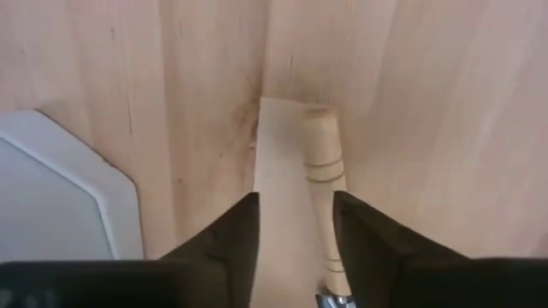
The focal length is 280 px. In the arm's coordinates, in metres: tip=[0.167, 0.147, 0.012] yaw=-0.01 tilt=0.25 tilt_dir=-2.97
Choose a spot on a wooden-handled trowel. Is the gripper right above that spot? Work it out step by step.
Wooden-handled trowel: at (324, 183)
Where the gripper would land: (303, 184)
Error right in the image ≈ 0.009 m
Error up in the image ≈ 0.004 m
Image right, in the arm's axes = (cos(yaw), sin(yaw)) = (cos(-0.01), sin(-0.01)) = (1.000, -0.010)
Image up, in the arm's axes = (-sin(yaw), cos(yaw)) = (0.010, 1.000)
Move = error right * image right + error up * image up = 0.009 * (1.000, -0.010) + 0.004 * (0.010, 1.000) = (0.009, 0.004) m
New position = tip + move = (0.167, 0.147) + (0.009, 0.004) = (0.176, 0.151) m
Length of the move = sqrt(0.009^2 + 0.004^2) = 0.010 m
Lined up (within 0.02 m)? 0.010 < 0.02, so yes
